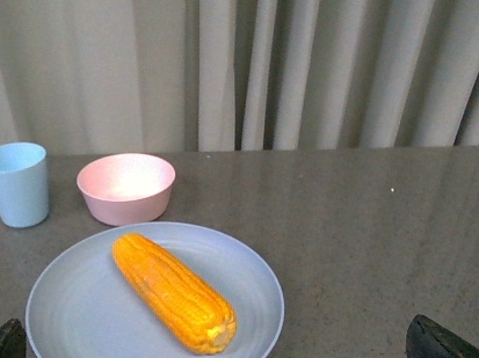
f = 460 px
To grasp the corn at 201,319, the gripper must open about 4.8 centimetres.
